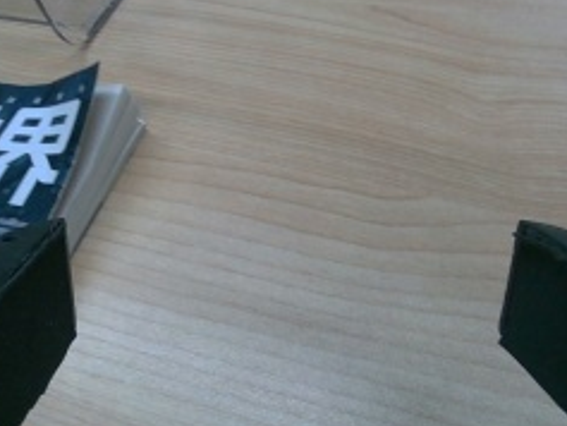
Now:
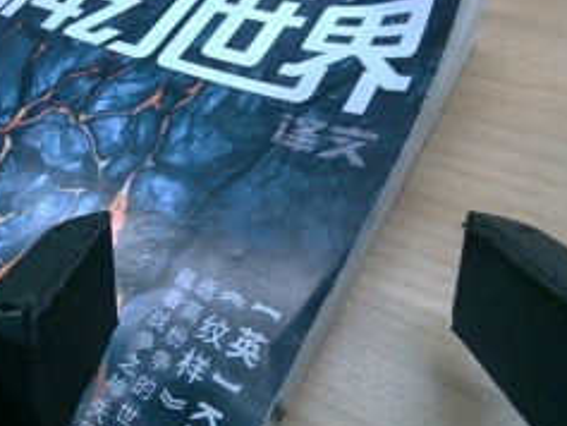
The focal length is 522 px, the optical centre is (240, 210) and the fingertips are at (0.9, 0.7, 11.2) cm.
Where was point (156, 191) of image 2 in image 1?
out of view
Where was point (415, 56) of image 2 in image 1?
[63, 152]
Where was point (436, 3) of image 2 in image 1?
[80, 107]
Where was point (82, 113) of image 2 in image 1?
out of view
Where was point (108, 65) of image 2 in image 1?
out of view
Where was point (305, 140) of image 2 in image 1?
out of view
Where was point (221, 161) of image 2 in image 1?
out of view
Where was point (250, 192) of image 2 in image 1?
out of view
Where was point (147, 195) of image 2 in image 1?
out of view
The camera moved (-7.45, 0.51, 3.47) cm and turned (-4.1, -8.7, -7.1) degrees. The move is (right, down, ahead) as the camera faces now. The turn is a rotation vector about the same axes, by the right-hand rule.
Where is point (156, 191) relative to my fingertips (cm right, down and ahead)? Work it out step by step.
Same point in image 1: out of view, so can't triangulate
Estimated depth ≈ 14.4 cm
Right of the camera = (x - centre x) · depth / focal length = (156 - 240) · 14.4 / 522 = -2.3 cm
Down from the camera = (y - centre y) · depth / focal length = (191 - 210) · 14.4 / 522 = -0.5 cm
Offset = (right, down, depth) - fingertips = (-2.3, -0.5, 14.4) - (0.9, 0.7, 11.2) = (-3.2, -1.2, 3.2) cm
If I closed now, would that point be between the fingertips? no
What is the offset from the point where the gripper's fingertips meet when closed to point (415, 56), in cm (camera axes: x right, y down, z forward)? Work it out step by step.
Same point in image 1: (63, 152)
Lens distortion: small
With the camera's turn undone = (63, 152) rotated by (4.1, 8.7, 7.1) degrees = (156, 101)
Shift in x = 156 - 415 = -259 px
Pixels from centre = 156 - 240 = -84 px
Depth = (focal length · move right - pixels from centre · move ahead) / shift = (522 · (-7.45) - (-84) · 3.47) / (-259) = (-3888.9 - (-291.48)) / (-259) = -3597.42 / (-259) = 13.9 cm
Right of the camera = (x - centre x) · depth / focal length = (415 - 240) · 13.9 / 522 = 4.7 cm
Down from the camera = (y - centre y) · depth / focal length = (56 - 210) · 13.9 / 522 = -4.1 cm
Offset = (right, down, depth) - fingertips = (4.7, -4.1, 13.9) - (0.9, 0.7, 11.2) = (3.8, -4.8, 2.7) cm
If I closed now, would that point be between the fingertips? no
